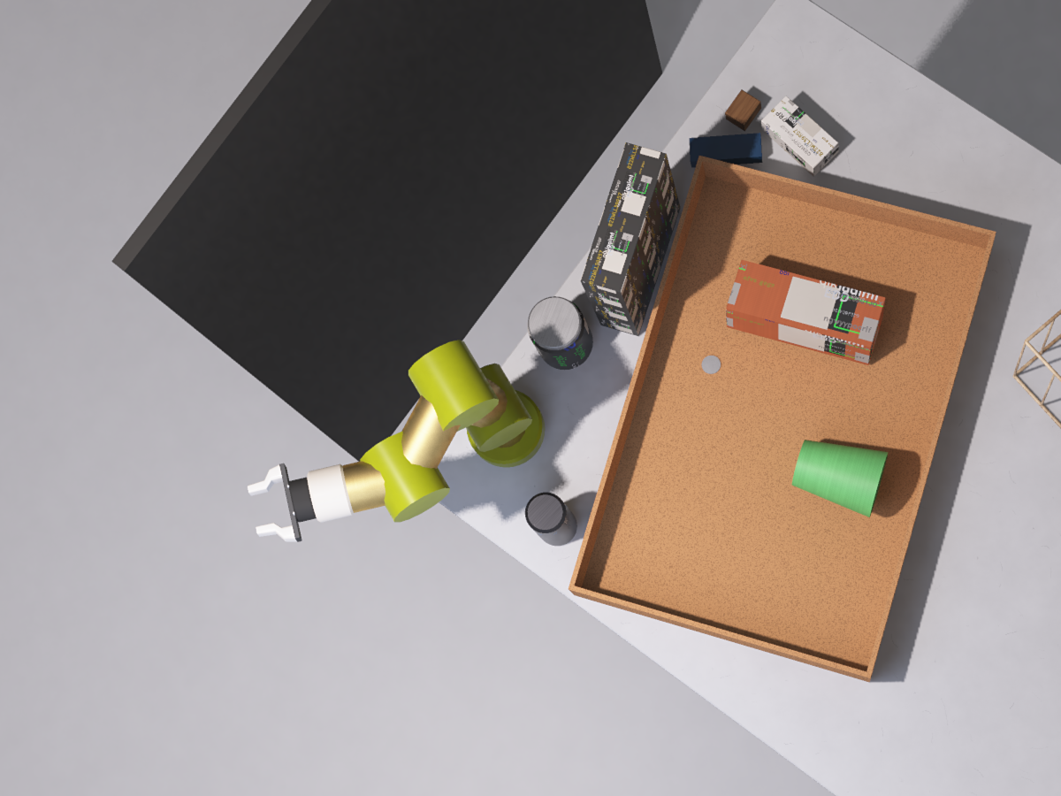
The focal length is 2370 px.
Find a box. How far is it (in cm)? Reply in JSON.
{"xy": [799, 136], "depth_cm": 315.6}
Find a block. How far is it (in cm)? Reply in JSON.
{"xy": [727, 149], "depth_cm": 318.0}
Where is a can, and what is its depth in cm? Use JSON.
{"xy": [551, 518], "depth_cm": 300.9}
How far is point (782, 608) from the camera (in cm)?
308.0
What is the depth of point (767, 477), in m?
3.115
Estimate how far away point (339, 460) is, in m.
4.143
